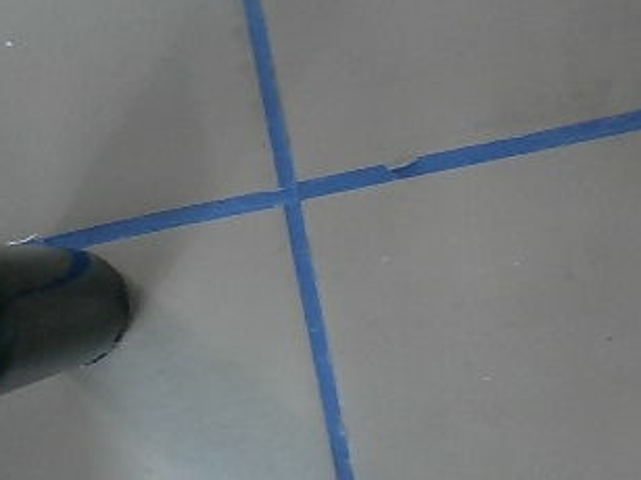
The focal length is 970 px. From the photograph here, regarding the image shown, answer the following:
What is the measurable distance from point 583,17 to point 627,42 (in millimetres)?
26

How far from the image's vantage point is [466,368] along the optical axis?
1.675ft

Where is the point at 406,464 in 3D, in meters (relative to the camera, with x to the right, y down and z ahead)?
(0.046, 0.122, 0.515)

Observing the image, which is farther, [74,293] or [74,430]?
[74,430]

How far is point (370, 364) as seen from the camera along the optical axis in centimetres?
51.9

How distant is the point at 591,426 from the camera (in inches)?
19.68

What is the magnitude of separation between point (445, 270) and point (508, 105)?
0.09 metres

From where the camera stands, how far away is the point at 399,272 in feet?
1.69

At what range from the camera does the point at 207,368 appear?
533 mm

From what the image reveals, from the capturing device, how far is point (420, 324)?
20.25 inches

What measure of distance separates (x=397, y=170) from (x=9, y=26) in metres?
0.23

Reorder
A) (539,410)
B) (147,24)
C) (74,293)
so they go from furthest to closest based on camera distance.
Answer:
1. (147,24)
2. (539,410)
3. (74,293)

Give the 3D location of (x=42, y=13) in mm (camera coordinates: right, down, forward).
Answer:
(-153, -124, 548)

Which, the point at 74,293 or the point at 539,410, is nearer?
the point at 74,293

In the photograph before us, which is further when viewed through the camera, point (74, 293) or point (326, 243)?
point (326, 243)

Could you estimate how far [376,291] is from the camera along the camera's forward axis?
1.700ft

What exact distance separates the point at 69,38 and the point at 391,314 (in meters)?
0.23

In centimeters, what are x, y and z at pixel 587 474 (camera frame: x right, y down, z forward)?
(14.2, 12.5, 50.0)

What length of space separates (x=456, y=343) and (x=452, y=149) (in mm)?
103

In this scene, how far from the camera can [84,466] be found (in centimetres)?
54.4

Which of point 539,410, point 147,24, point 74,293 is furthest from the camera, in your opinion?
point 147,24

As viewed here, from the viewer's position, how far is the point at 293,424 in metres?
0.53

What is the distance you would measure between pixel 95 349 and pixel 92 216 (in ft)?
0.27
